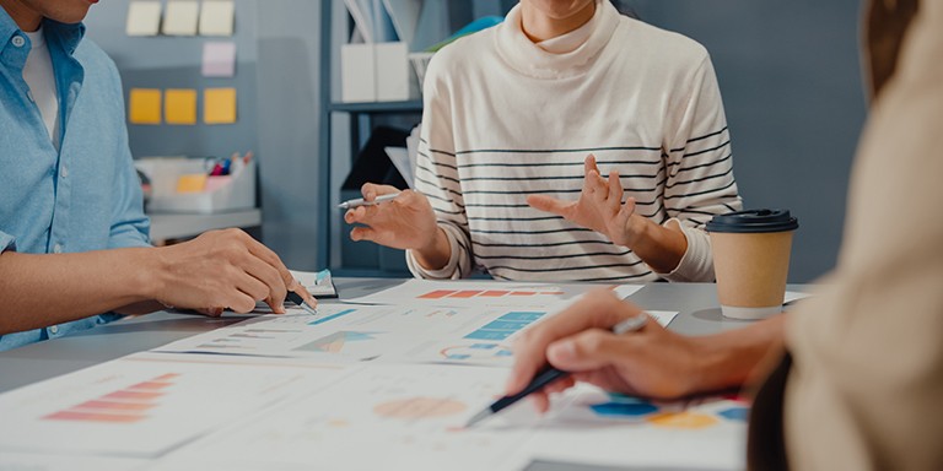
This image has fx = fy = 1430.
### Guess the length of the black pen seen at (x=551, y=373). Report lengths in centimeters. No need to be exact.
15

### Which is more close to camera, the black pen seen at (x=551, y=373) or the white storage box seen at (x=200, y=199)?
black pen

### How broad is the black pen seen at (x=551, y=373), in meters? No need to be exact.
0.01

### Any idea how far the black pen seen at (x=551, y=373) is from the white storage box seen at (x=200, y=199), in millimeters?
1601

